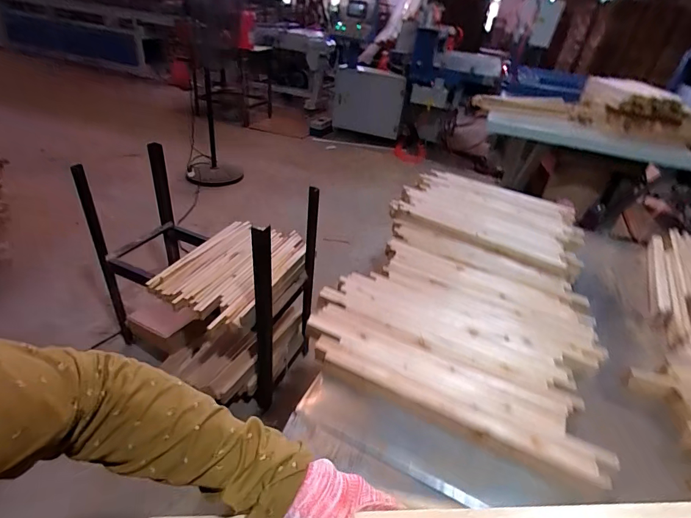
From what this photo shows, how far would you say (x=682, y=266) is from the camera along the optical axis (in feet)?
3.83

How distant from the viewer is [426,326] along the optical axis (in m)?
0.80

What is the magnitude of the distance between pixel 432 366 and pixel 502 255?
0.51m

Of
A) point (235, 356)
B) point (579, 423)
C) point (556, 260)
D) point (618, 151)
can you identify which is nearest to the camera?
point (579, 423)

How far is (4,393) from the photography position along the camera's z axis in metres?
0.23

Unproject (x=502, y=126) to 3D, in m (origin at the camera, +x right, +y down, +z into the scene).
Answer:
(0.778, -0.658, 1.829)

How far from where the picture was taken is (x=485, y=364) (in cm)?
73.5

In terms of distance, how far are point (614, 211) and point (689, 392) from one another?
1.79 m

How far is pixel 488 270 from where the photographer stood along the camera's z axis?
3.344 feet

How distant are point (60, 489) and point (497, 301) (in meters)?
1.33

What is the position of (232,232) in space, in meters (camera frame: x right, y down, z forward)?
(-0.470, -0.110, 1.535)

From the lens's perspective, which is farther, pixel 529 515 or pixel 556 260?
pixel 556 260

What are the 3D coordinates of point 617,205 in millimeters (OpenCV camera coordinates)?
(1592, -311, 2156)

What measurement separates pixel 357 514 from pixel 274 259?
3.945 feet

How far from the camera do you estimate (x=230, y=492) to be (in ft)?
1.03

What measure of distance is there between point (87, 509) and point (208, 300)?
2.204 feet

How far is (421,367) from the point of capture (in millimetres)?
704

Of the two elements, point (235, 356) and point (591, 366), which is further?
point (235, 356)

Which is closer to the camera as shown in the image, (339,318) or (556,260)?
(339,318)

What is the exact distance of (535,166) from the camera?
203.5 cm

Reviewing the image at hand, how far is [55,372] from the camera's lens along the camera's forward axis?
276 millimetres

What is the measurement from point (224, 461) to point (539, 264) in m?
0.97

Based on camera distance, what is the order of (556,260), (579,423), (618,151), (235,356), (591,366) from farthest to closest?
(618,151)
(235,356)
(556,260)
(591,366)
(579,423)
